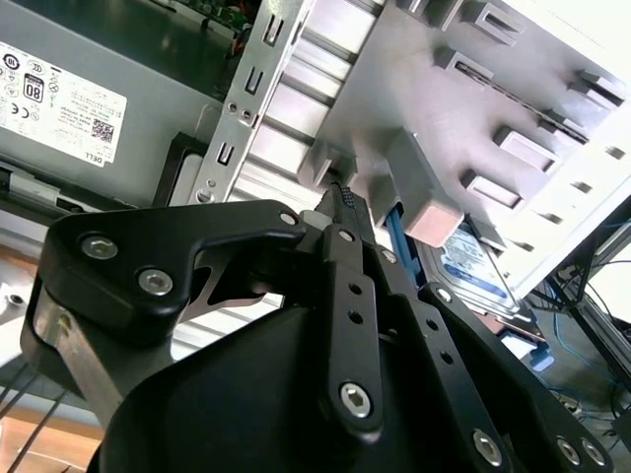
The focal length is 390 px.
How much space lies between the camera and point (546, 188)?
0.38m

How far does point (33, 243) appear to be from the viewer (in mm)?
426

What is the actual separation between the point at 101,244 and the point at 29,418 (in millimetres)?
878

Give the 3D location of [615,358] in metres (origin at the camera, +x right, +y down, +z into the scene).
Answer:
(0.814, 0.336, 1.043)

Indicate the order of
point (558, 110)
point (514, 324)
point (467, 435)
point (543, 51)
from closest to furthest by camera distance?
point (467, 435) < point (514, 324) < point (543, 51) < point (558, 110)

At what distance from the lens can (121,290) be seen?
0.224 feet

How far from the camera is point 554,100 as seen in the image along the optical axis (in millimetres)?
327

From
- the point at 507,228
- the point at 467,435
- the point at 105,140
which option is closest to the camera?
the point at 467,435

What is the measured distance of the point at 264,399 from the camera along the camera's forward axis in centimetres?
6.4

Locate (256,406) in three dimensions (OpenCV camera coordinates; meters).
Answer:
(-0.009, 0.028, 0.063)

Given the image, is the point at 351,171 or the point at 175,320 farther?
the point at 351,171

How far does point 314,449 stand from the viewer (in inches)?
2.37

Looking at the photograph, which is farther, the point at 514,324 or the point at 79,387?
the point at 514,324

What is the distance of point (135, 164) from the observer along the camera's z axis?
204 millimetres

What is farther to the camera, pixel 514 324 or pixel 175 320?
pixel 514 324

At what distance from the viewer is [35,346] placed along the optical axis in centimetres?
8.3

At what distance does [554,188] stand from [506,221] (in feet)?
0.18

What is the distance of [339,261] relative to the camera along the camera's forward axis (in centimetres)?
10.5

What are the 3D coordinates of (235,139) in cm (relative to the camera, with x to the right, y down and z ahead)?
(-3.7, -4.5, 18.3)

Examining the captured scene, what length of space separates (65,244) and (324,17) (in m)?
0.29

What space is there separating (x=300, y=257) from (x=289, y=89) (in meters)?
0.26

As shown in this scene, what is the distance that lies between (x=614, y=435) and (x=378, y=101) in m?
2.51

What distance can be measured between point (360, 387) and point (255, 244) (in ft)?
0.16
